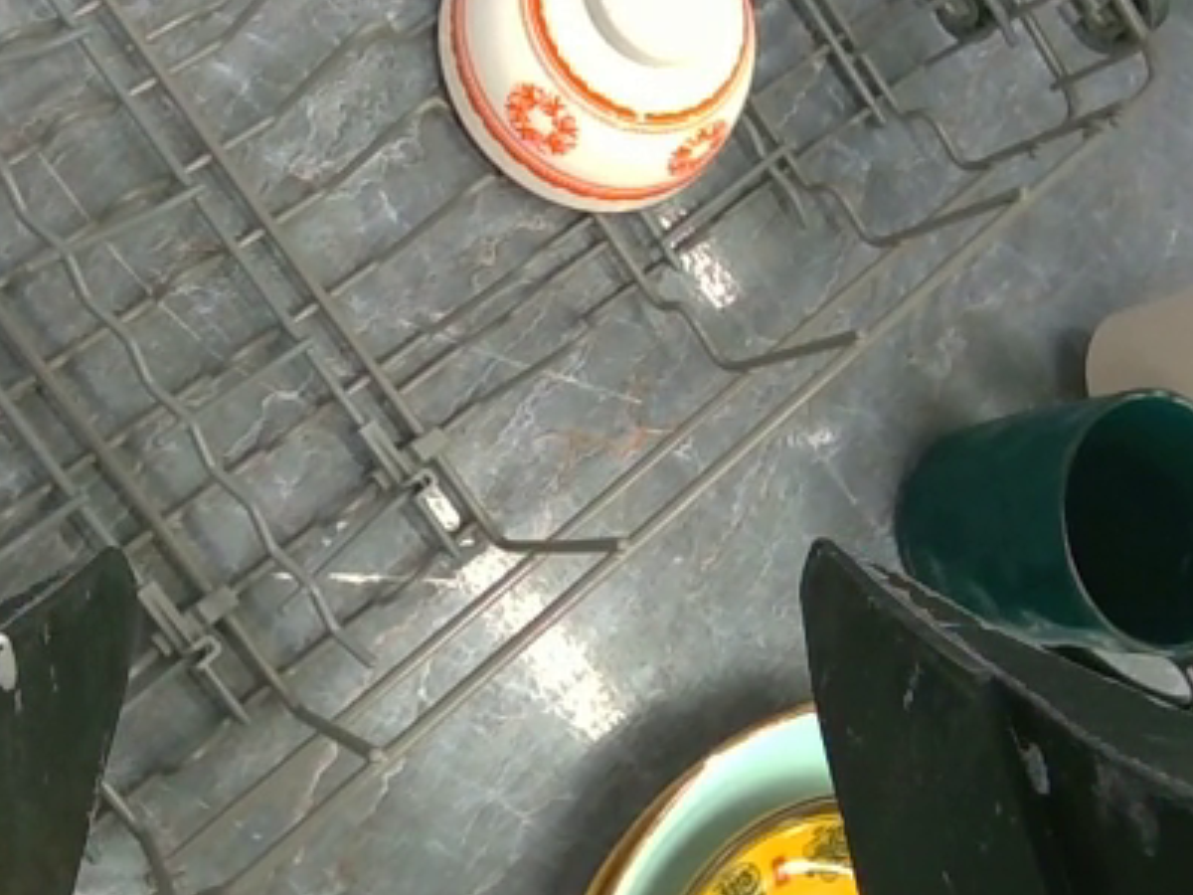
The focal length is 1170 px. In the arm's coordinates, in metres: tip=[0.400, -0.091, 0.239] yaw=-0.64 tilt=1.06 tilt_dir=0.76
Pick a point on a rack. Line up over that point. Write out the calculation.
Rack: pixel (105, 159)
Spot straight below the gripper: (259, 599)
Offset right in the image: about -0.053 m
Offset up in the image: about 0.136 m
Image right, in the arm's axes = (cos(yaw), sin(yaw)) = (cos(-0.64), sin(-0.64)) = (0.802, -0.597)
Image up, in the arm's axes = (-sin(yaw), cos(yaw)) = (0.597, 0.802)
Move = offset right * image right + offset up * image up = -0.053 * (0.802, -0.597) + 0.136 * (0.597, 0.802) = (0.039, 0.141) m
Target = tip + move = (0.400, -0.091) + (0.039, 0.141) = (0.439, 0.050) m
Length of the move = sqrt(0.039^2 + 0.141^2) = 0.146 m
Lined up before moving (within 0.02 m)? 0.146 >= 0.02, so no
